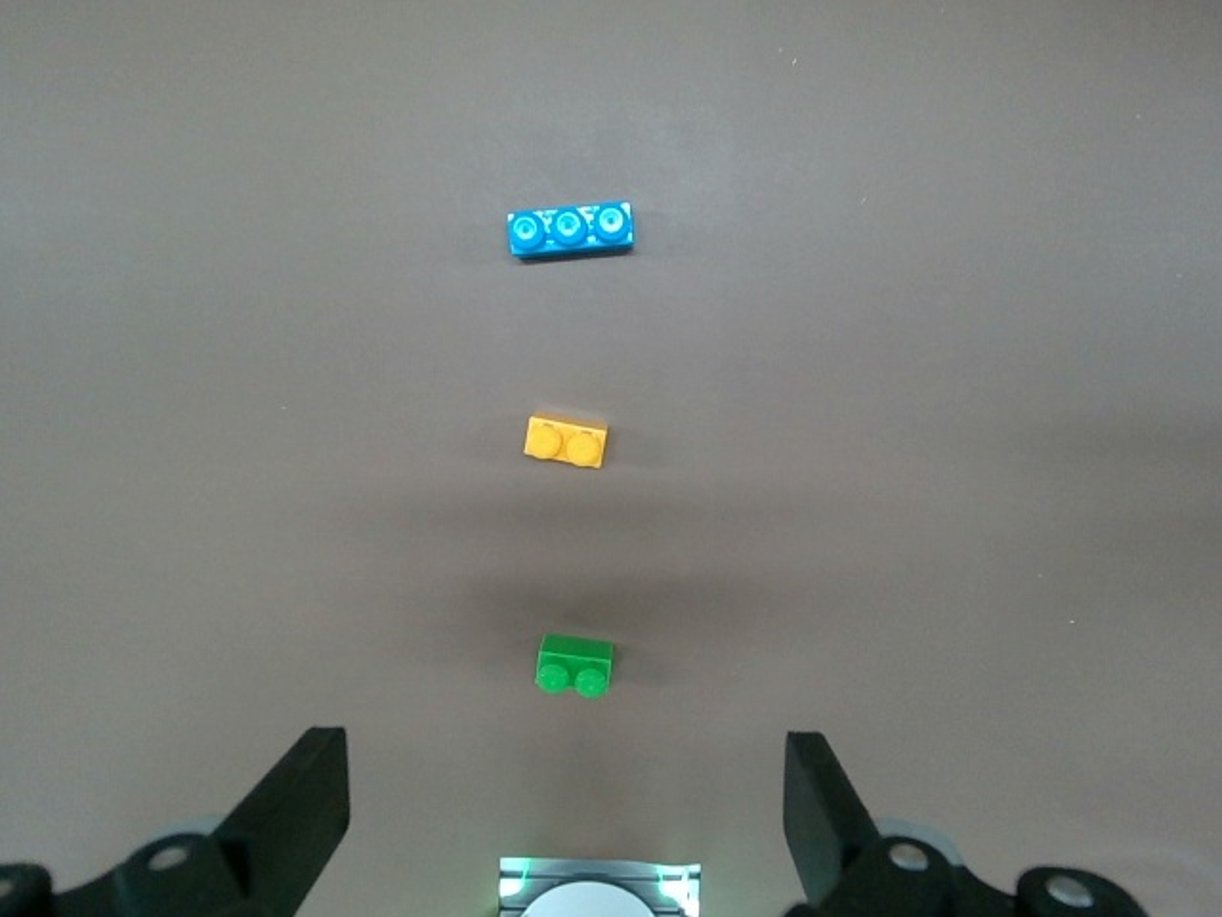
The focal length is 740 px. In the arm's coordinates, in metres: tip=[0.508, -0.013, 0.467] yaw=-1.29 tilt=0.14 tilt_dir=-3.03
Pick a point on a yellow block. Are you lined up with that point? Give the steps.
Yellow block: at (569, 442)
Where the gripper would land: (617, 413)
Gap right in the picture: about -0.037 m
Gap up in the picture: about -0.017 m
Picture right, in the arm's axes = (cos(yaw), sin(yaw)) = (cos(-1.29), sin(-1.29)) = (0.277, -0.961)
Picture up, in the arm's axes = (-sin(yaw), cos(yaw)) = (0.961, 0.277)
Move = gap right * picture right + gap up * picture up = -0.037 * (0.277, -0.961) + (-0.017) * (0.961, 0.277) = (-0.027, 0.031) m
Goal = tip + move = (0.508, -0.013) + (-0.027, 0.031) = (0.481, 0.018) m
Distance to move = sqrt((-0.027)^2 + 0.031^2) = 0.041 m
Lined up (within 0.02 m)? 0.041 >= 0.02, so no
